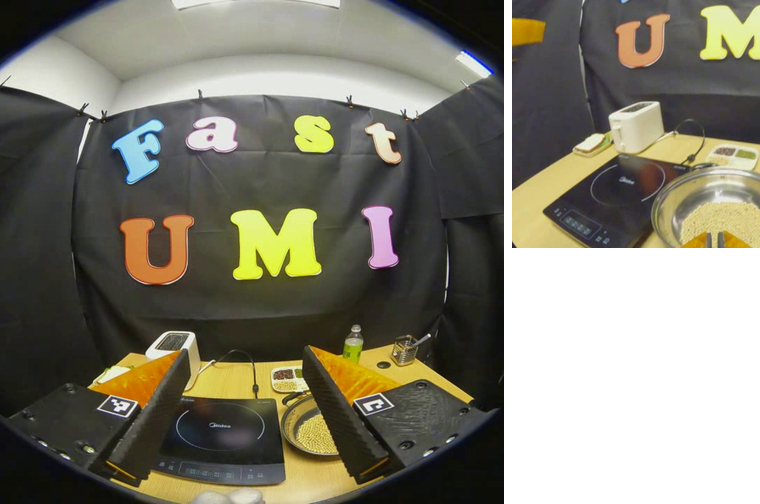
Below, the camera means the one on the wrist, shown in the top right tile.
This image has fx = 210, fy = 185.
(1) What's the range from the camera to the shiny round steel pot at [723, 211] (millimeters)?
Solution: 372 mm or so.
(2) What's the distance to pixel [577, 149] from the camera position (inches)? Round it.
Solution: 33 in, roughly.
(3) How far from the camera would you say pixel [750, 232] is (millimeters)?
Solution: I'd say 294 mm.
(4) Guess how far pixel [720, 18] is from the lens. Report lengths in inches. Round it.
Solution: That's 28 in.
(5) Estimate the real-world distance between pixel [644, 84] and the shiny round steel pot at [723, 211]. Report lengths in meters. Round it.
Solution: Straight line: 0.76 m.
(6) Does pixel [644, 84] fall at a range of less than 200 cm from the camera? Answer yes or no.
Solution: Yes
